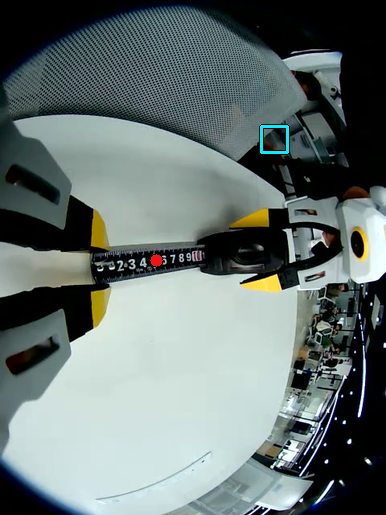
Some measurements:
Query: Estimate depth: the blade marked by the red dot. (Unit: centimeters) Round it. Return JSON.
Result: {"estimate_cm": 14}
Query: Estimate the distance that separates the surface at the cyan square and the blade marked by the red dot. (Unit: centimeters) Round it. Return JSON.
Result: {"estimate_cm": 116}
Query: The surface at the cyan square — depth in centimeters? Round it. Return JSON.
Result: {"estimate_cm": 76}
